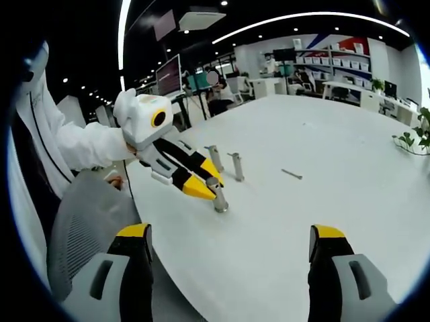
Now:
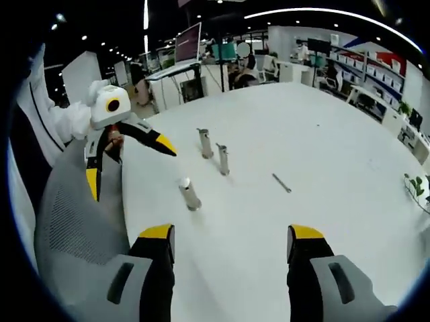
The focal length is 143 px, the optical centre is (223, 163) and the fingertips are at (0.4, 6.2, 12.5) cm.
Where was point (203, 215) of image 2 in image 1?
[232, 215]
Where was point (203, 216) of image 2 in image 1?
[232, 216]
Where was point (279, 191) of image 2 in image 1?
[292, 181]
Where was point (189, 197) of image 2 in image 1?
[217, 200]
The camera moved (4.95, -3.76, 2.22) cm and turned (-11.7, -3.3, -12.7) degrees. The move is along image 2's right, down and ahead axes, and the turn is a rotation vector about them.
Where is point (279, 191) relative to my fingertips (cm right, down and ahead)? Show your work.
In image 1: (292, 181)
Lens distortion: small
Without the rotation = (292, 181) rotated by (11.7, 3.3, 12.7) degrees = (299, 168)
Shift in y = 168 − 191 = -23 px
Pixels from centre = 168 − 163 = 5 px
Depth = (focal length × move down − pixels from centre × move ahead) ÷ shift = (143 × (-3.76) − 5 × 2.22) ÷ (-23) = (-537.68 − 11.1) ÷ (-23) = -548.78 ÷ (-23) = 23.9 cm
Right of the camera ≈ 10.0 cm
Down from the camera ≈ 5.1 cm
From the fingertips = (right, down, depth) − fingertips = (10.0, 5.1, 23.9) − (0.4, 6.2, 12.5) = (9.6, -1.1, 11.4) cm
If I closed now, would that point be between the fingertips? no
